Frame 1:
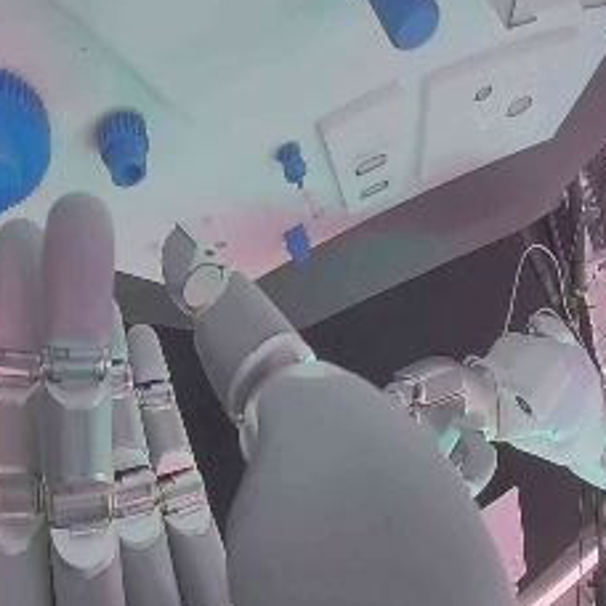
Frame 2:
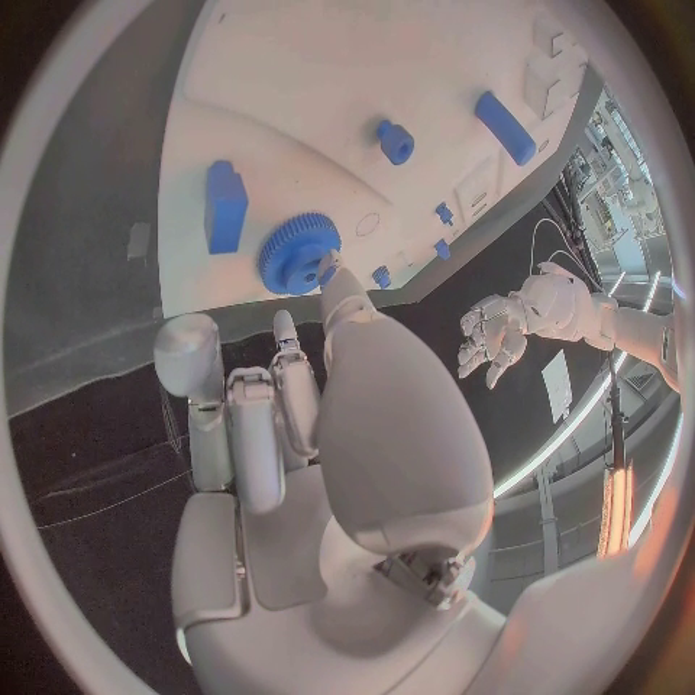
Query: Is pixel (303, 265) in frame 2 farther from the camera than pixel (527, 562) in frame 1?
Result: no
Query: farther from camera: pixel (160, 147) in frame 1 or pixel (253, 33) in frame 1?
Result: pixel (160, 147) in frame 1
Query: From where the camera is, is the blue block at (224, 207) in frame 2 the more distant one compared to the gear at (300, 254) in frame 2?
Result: no
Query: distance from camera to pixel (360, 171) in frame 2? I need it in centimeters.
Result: 9.2
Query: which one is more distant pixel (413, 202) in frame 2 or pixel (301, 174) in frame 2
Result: pixel (413, 202) in frame 2
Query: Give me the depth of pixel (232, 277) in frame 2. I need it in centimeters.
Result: 12.1
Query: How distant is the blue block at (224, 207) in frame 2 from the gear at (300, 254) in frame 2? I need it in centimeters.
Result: 6.7
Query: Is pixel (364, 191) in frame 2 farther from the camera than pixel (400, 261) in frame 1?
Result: no
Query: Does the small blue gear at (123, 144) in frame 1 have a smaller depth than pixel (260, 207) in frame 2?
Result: no
